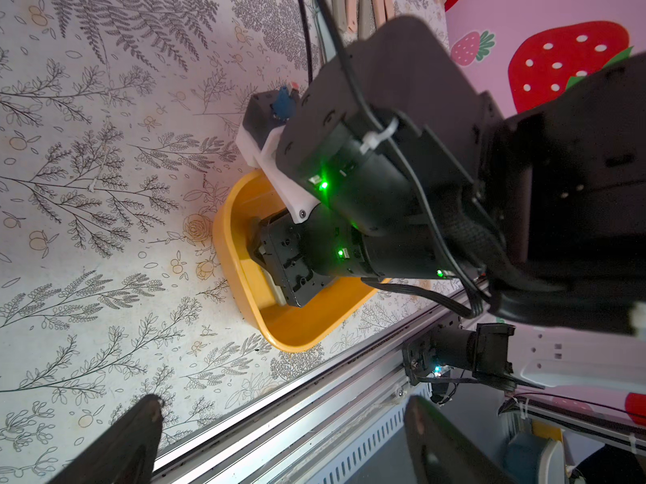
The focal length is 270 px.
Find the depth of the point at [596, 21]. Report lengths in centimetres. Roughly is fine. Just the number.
57
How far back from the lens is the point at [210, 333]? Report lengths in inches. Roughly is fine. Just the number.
10
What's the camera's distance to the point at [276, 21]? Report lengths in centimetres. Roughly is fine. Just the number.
34
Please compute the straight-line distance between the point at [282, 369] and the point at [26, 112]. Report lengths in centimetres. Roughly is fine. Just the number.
32
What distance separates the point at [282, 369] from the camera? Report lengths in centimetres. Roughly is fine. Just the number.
31
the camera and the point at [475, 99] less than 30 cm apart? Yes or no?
Yes
